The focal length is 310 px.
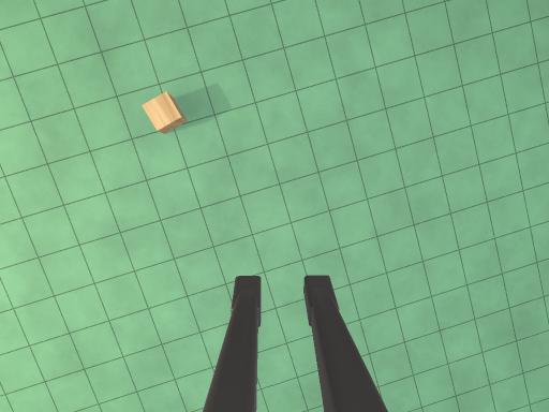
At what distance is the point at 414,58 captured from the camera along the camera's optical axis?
334 millimetres

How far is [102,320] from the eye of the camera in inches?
13.45

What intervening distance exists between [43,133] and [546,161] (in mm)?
548

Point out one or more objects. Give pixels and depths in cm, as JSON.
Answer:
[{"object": "cube", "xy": [164, 113], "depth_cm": 29.6}]

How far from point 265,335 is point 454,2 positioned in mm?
416

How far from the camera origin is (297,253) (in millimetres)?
349

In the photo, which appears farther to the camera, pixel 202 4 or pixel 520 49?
pixel 520 49

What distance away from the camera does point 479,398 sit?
1.264 feet

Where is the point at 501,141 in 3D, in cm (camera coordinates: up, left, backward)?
(7.3, -25.5, -35.1)

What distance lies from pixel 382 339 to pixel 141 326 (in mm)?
277

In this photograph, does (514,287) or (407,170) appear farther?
(514,287)

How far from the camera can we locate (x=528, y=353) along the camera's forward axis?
1.256ft

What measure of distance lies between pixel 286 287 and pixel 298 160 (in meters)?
0.14

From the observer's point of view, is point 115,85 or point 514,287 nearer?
point 115,85

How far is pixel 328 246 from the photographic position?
13.79 inches

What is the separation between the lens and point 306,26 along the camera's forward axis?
1.058ft

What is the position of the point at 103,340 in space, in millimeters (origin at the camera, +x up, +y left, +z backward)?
(-149, 189, -344)

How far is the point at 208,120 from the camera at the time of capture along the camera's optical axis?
32.6cm
